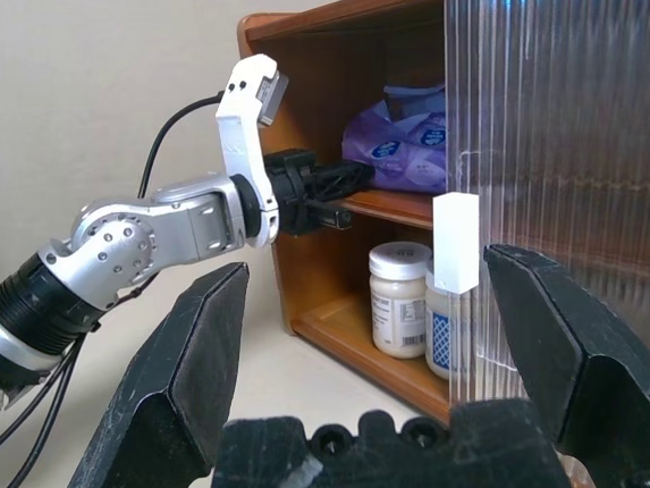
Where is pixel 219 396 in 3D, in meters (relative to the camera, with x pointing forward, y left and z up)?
(0.084, 0.020, -0.029)

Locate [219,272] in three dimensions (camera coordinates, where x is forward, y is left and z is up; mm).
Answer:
(103, 24, -7)

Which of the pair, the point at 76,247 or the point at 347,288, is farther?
the point at 347,288

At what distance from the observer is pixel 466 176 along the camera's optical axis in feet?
0.843

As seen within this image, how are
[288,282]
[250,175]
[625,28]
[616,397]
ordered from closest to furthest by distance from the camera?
[616,397], [625,28], [250,175], [288,282]

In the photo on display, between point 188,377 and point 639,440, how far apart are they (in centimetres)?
6.7

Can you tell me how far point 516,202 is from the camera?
0.240m

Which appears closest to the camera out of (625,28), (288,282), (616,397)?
(616,397)

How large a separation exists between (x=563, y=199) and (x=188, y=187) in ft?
0.691

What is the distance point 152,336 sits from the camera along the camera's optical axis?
0.259 ft

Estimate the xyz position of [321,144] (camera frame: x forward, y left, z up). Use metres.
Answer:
(0.422, 0.003, 0.094)

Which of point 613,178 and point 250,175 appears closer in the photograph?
point 613,178

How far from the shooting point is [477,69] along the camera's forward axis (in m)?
0.238

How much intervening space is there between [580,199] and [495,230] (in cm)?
4.6

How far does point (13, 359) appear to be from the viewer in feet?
0.788

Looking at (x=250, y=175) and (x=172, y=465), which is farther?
(x=250, y=175)

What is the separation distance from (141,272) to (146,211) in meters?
0.037

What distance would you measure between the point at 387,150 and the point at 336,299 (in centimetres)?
17.8

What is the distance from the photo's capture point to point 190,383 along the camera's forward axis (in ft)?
0.237

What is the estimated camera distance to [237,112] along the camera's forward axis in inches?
10.97

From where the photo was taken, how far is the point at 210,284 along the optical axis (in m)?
0.096

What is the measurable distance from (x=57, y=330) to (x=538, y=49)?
29.7 centimetres

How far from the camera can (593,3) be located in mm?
195
